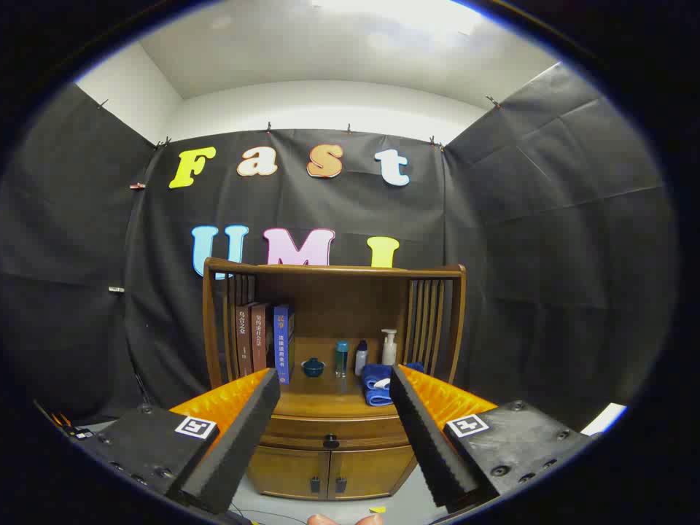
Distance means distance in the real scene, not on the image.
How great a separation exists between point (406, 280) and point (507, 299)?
48.7 cm

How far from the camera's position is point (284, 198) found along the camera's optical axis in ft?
3.756

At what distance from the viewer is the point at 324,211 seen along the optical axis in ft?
3.823

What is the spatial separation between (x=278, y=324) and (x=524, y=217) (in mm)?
1039

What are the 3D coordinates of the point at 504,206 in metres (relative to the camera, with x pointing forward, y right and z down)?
(0.919, 0.722, -0.304)

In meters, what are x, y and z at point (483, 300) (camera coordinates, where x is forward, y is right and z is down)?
(0.997, 0.635, 0.200)

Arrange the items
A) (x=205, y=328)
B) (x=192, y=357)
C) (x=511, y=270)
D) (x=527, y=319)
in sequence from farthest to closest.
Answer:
(x=192, y=357) > (x=511, y=270) > (x=527, y=319) > (x=205, y=328)

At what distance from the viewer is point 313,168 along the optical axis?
120.6cm

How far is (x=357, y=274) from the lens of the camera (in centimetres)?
46.0

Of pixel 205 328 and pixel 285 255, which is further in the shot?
pixel 285 255

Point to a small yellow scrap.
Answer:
[378,510]

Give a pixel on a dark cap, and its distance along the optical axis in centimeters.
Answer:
(362, 345), 69.7 centimeters

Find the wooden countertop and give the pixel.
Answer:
(327, 399)

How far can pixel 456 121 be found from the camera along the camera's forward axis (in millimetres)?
1526

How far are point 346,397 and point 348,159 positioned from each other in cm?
130.2

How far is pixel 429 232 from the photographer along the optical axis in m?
1.239

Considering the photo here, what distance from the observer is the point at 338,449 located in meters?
0.385

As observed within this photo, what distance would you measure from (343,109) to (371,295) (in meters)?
1.531

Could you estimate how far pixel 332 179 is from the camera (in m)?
1.210

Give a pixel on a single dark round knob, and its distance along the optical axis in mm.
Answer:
(332, 440), 400 mm

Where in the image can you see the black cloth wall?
(67, 277)
